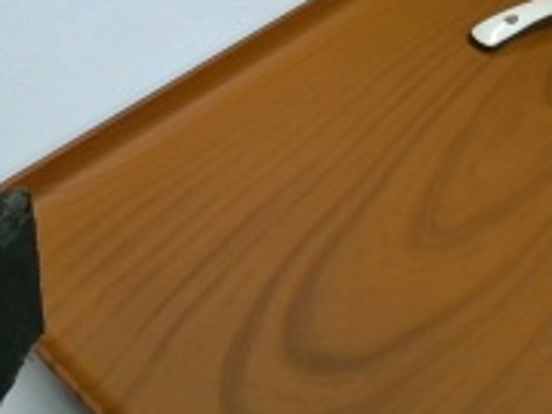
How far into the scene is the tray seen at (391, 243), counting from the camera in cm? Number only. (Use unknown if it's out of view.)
24.0
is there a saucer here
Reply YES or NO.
NO
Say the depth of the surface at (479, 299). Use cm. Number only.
22.7
